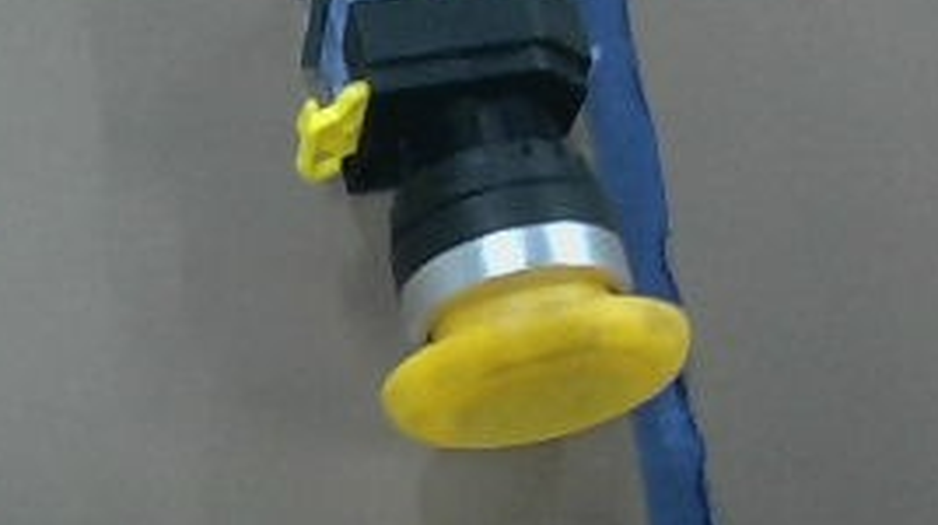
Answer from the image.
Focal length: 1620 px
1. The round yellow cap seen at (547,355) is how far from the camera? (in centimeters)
18.7 cm
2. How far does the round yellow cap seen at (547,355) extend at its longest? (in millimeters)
36 mm
